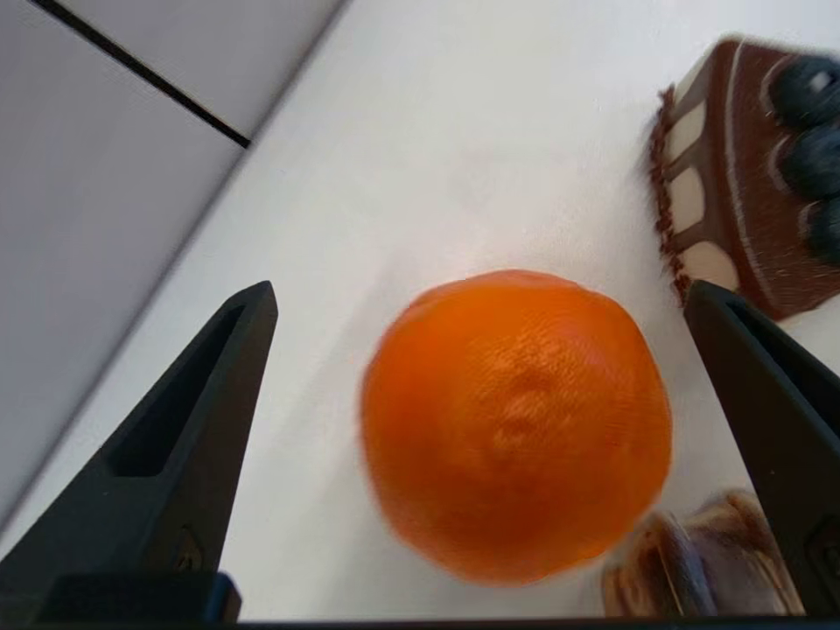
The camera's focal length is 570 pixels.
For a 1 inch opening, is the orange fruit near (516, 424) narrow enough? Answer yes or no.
No.
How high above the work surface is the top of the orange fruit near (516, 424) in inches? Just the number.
2.9
